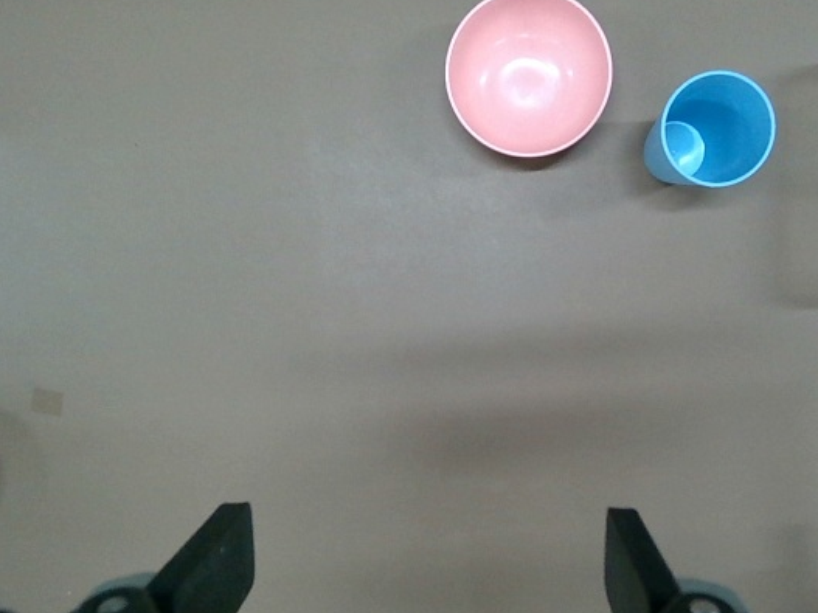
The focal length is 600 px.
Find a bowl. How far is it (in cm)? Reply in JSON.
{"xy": [530, 55], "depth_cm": 52.2}
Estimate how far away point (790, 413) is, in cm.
55.9
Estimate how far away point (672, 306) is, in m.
0.55
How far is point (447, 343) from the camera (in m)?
0.56
